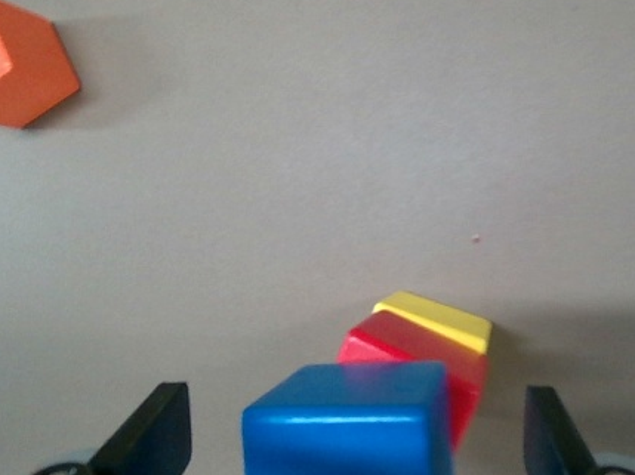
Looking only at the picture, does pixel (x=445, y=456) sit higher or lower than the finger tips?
lower
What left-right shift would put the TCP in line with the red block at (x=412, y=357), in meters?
right 0.015 meters
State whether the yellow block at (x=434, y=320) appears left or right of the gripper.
right
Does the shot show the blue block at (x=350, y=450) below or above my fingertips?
below
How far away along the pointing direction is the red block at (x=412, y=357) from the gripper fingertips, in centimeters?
3.4 centimeters
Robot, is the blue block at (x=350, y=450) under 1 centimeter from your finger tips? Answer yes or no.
no
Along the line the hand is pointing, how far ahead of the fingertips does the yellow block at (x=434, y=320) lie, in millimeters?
90 millimeters
